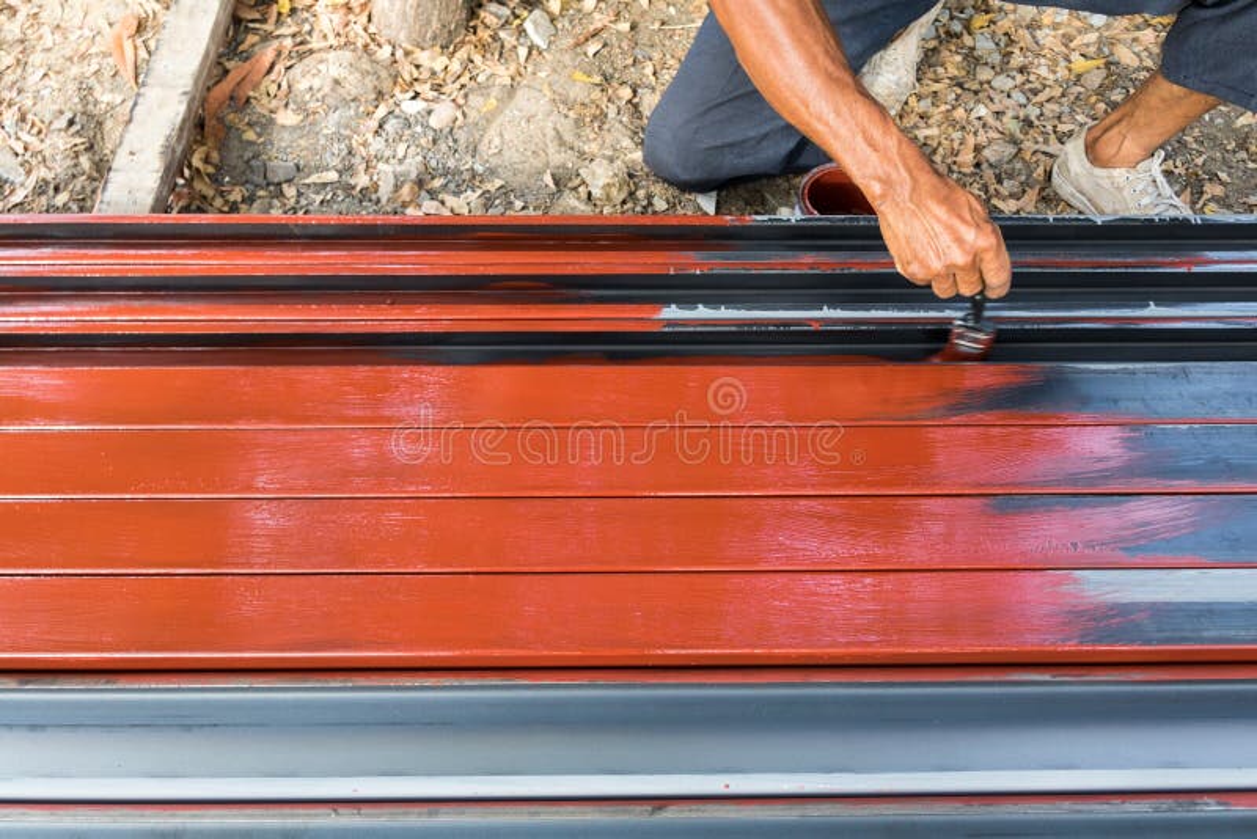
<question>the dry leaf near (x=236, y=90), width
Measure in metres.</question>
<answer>The physical width of the dry leaf near (x=236, y=90) comes out to 0.04 m.</answer>
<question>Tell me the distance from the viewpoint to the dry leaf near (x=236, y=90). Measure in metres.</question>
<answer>In camera coordinates, the dry leaf near (x=236, y=90) has a depth of 1.51 m.</answer>
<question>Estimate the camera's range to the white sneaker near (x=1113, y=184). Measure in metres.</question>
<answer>Looking through the camera, the white sneaker near (x=1113, y=184) is about 1.43 m away.</answer>
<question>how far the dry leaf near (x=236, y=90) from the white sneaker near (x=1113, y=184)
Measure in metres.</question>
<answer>Measured in 3D, the distance from the dry leaf near (x=236, y=90) to the white sneaker near (x=1113, y=184) is 1.14 m.</answer>
